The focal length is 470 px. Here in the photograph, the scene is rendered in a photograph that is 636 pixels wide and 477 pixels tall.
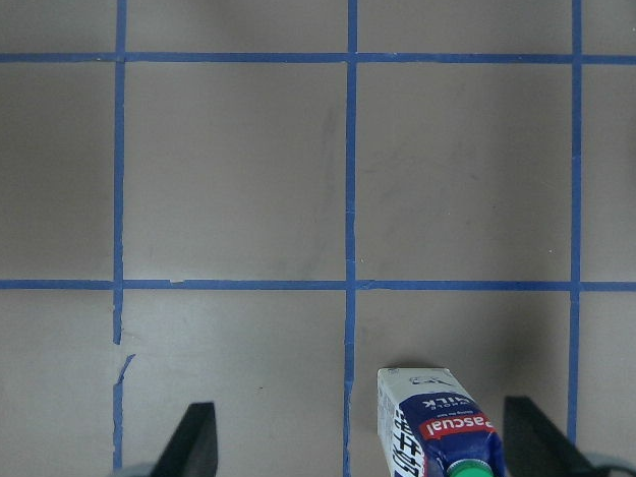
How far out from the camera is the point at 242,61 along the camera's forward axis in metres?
0.492

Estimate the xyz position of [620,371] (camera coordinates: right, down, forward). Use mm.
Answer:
(324, 143, 498)

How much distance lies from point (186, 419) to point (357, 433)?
0.410 metres

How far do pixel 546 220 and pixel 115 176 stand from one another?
1.500 feet

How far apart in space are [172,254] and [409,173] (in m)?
0.264

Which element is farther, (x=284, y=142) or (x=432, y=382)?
(x=284, y=142)

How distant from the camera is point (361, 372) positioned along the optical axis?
0.500 metres

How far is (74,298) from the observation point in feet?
1.642

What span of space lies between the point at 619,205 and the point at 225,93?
0.433 metres

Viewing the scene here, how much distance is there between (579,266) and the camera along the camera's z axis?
49.5 centimetres

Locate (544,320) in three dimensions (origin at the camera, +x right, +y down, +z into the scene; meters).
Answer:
(0.242, 0.088, 0.497)

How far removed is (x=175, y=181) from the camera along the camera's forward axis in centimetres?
49.6

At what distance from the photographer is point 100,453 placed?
0.505 metres

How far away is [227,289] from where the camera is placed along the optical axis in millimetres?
499

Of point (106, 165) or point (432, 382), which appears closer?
point (432, 382)

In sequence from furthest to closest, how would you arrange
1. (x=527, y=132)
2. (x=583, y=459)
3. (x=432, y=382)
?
(x=527, y=132), (x=432, y=382), (x=583, y=459)

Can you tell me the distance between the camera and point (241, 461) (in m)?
0.504

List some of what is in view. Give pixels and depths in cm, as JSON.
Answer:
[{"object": "carton", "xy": [442, 427], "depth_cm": 33.5}]
